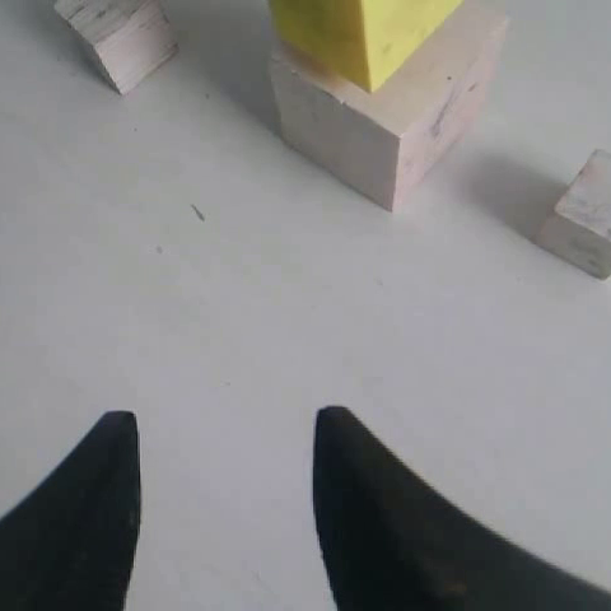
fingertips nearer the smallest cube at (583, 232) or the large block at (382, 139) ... The large block.
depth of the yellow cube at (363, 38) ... 25 centimeters.
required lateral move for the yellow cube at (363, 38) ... Right.
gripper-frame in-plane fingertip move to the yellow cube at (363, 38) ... Right 6 centimeters, then up 8 centimeters.
